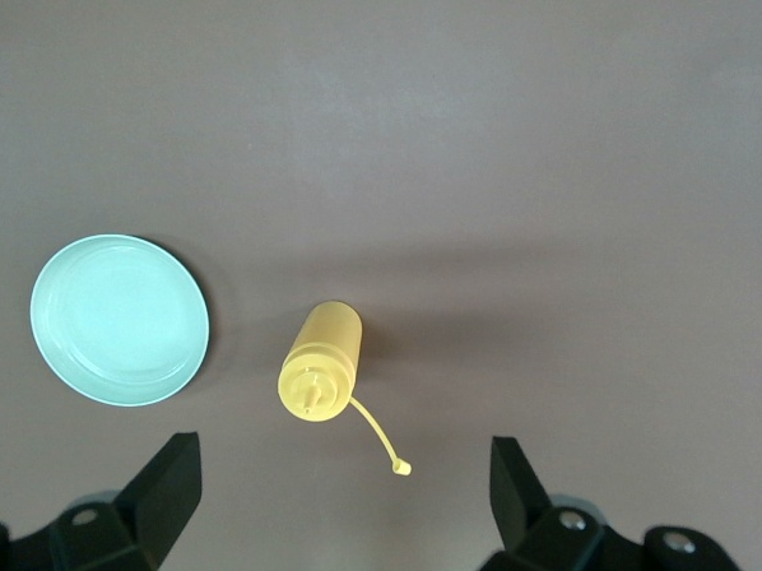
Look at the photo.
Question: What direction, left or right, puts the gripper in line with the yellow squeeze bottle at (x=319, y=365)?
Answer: left

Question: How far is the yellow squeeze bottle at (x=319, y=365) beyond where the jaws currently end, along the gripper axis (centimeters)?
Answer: 23.5

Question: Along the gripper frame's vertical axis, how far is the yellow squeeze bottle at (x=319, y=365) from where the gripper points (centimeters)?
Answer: 4.7 down

